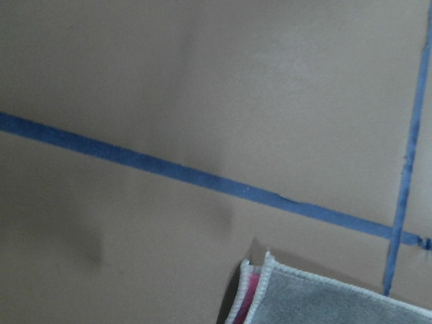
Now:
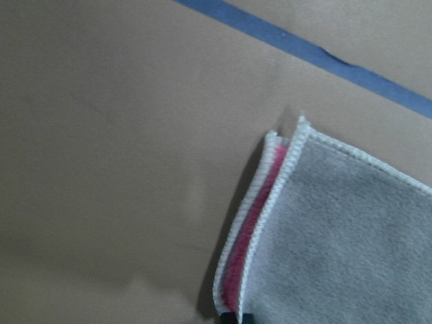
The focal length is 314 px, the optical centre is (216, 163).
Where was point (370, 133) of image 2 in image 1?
[319, 251]
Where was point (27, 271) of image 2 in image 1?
out of view
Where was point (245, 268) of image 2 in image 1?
out of view
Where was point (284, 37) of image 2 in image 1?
[250, 189]
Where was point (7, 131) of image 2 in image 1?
[51, 284]
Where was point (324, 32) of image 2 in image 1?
[279, 182]
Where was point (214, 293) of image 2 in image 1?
out of view
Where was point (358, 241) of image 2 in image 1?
out of view
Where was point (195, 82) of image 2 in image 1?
[186, 231]
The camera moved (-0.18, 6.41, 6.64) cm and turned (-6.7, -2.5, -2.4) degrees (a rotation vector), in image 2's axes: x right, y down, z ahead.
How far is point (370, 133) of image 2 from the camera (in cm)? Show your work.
Same point in image 1: (319, 251)
Lens distortion: small
Without the rotation = (319, 251) rotated by (6.7, 2.5, 2.4) degrees = (328, 218)
Disparity in y = 218 - 133 = 85 px
Pixels from centre = 218 - 163 = 55 px
Depth = (focal length · move down - pixels from centre · move ahead) / disparity = (314 · 6.41 - 55 · 6.64) / 85 = (2012.74 - 365.2) / 85 = 1647.54 / 85 = 19.4 cm
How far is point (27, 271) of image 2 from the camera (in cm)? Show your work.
Same point in image 1: out of view, so can't triangulate
Estimated depth ≈ 15.4 cm
